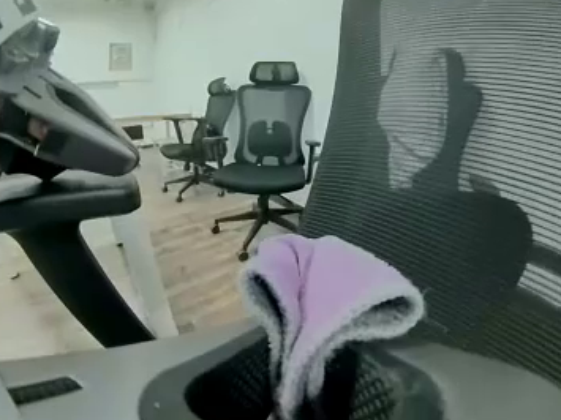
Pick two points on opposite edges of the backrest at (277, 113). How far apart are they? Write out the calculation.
Real size ≈ 45.9 cm
Opposite edges: (238, 112), (305, 114)
Size in pixels = √((305 − 238)² + (114 − 112)²) = 67 px
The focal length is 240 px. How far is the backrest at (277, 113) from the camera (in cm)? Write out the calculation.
Depth = focal length × real size ÷ size in pixels = 240 × 45.9 ÷ 67 = 164.4 cm
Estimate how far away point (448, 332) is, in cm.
14.1
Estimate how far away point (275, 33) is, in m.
1.594
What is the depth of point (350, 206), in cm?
21.6
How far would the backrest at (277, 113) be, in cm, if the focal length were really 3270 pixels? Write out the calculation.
Depth = focal length × real size ÷ size in pixels = 3270 × 45.9 ÷ 67 = 2240.2 cm
